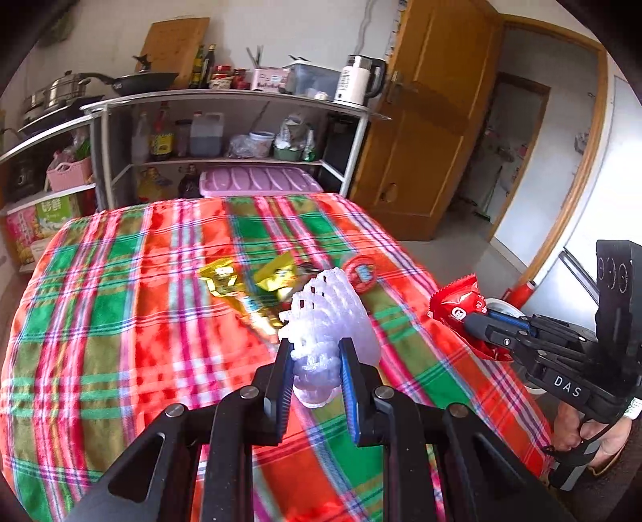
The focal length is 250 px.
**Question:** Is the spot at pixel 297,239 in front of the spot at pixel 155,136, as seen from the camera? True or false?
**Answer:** True

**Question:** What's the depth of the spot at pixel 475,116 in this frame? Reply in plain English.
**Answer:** Close to 104.7 centimeters.

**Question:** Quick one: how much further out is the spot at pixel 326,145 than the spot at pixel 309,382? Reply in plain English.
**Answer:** 109.2 centimeters behind.

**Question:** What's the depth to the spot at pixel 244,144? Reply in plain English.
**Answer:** Approximately 99.7 centimeters.

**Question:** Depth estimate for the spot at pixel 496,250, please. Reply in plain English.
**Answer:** The spot at pixel 496,250 sits about 214.9 centimeters away.

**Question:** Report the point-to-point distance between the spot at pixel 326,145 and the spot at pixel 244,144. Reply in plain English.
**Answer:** About 45.2 centimeters apart.

